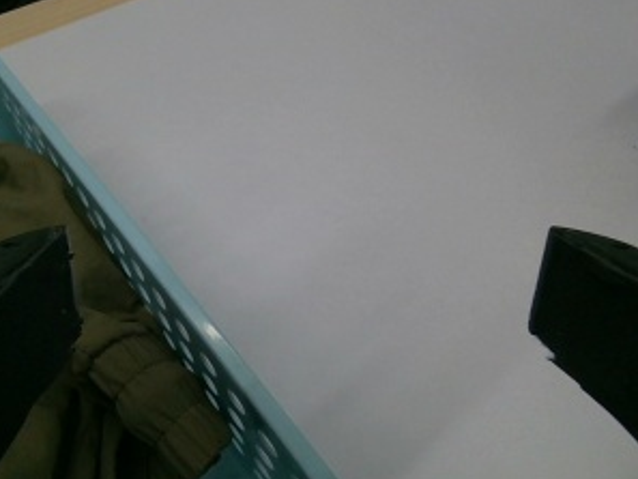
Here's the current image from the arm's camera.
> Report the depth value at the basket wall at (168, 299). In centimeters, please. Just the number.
14.6
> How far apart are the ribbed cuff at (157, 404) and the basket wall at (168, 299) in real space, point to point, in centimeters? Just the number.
3.3
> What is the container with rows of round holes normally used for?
Holding laundry or other household items
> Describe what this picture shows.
A light blue plastic basket with holes in its side holds an olive-brown garment on a plain white surface, with two dark gripper fingers at the left and right edges.
